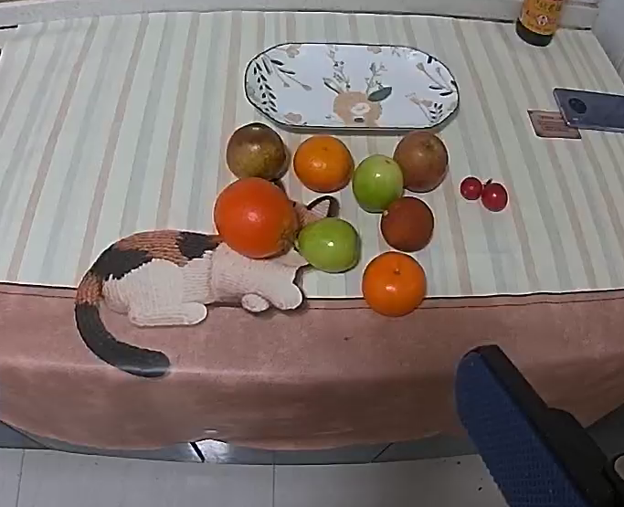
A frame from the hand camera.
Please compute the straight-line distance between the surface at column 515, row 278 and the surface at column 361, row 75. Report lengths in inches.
13.1 inches
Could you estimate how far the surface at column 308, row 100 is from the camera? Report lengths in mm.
689 millimetres
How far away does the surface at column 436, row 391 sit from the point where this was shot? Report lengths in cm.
55.1 centimetres
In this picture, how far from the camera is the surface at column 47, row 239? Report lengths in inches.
22.4 inches
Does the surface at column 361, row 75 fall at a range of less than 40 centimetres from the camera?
nope
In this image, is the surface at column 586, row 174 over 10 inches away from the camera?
yep
